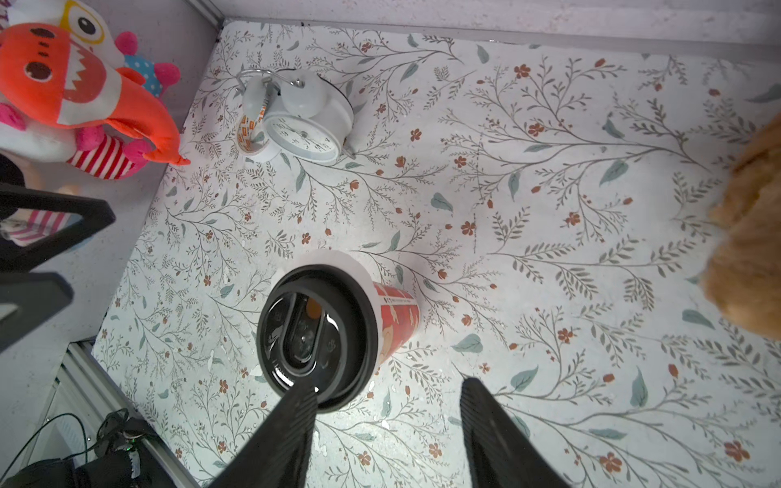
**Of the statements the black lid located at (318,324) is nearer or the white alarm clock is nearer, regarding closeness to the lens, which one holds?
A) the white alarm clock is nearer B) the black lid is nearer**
B)

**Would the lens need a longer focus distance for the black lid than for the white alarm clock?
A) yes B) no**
B)

